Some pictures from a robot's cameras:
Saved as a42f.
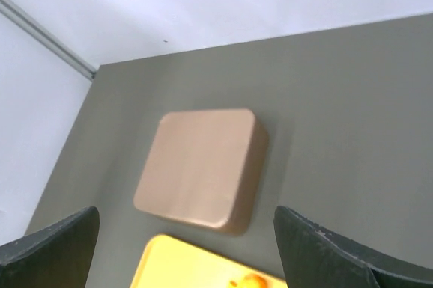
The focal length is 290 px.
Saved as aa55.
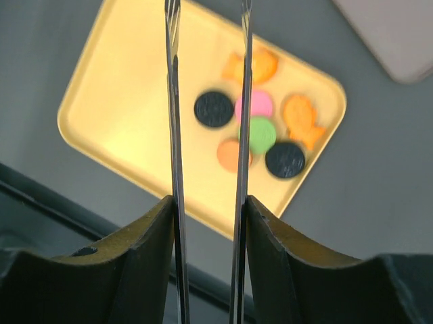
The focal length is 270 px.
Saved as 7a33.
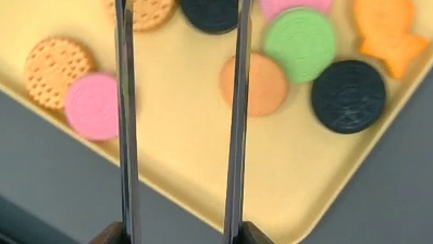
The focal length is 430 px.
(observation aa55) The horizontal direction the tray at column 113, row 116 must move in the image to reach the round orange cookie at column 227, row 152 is right.
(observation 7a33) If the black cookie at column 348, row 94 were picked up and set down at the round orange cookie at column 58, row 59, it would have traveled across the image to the left.
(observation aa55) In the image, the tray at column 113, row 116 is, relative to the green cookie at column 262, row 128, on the left.
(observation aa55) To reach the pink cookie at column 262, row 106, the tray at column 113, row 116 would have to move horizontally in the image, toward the right.
